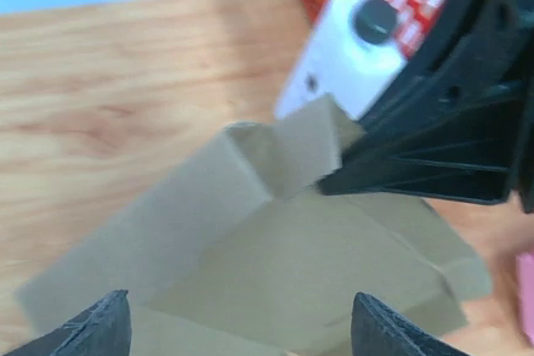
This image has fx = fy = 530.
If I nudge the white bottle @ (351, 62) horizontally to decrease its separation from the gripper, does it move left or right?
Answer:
Left
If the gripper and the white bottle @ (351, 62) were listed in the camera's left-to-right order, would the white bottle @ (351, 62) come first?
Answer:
No
